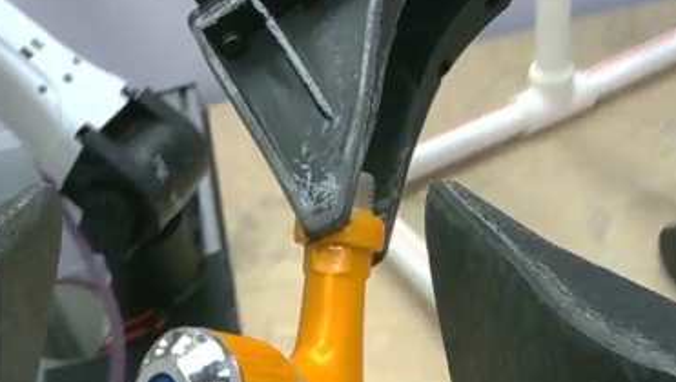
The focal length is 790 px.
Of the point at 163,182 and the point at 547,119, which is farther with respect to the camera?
the point at 547,119

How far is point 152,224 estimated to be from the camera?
1.560ft

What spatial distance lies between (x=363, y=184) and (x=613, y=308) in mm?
156

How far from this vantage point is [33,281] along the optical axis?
12.7 centimetres

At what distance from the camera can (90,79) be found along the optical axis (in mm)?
482

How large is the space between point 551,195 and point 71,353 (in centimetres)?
36.1

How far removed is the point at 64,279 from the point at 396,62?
39.6 cm

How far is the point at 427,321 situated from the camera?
0.527 metres

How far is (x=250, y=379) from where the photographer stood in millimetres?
193

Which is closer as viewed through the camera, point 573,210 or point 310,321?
point 310,321

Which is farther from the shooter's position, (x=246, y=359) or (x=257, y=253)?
(x=257, y=253)

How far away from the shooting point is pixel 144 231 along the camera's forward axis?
0.481 meters

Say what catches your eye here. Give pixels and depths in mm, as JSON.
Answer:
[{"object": "orange faucet", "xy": [330, 341], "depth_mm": 225}]

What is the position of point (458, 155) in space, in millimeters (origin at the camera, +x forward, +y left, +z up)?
(637, -92, 29)

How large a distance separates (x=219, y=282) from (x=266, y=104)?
33.7cm

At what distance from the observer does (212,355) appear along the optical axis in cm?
19.2

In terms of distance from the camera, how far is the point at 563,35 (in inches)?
24.59

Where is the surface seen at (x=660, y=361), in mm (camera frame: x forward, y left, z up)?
(73, -27, -14)
